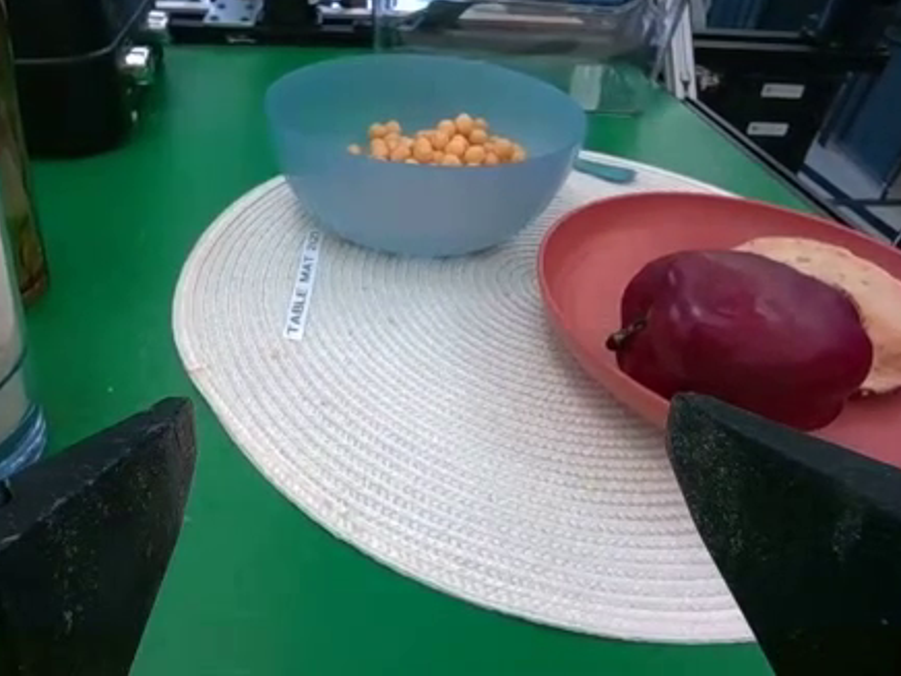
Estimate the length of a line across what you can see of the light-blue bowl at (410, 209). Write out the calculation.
Physical size ≈ 14.4 cm
Edge pixels: (275, 148), (568, 163)
Size in pixels = √((568 - 275)² + (163 - 148)²) = 293 px
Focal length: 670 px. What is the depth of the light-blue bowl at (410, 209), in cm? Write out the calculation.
Depth = focal length · physical size / size in pixels = 670 · 14.4 / 293 = 32.9 cm
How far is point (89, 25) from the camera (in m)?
0.416
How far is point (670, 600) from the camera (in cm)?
20.8
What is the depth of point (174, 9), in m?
0.720
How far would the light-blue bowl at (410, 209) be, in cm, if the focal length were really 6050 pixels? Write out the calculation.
Depth = focal length · physical size / size in pixels = 6050 · 14.4 / 293 = 297.3 cm
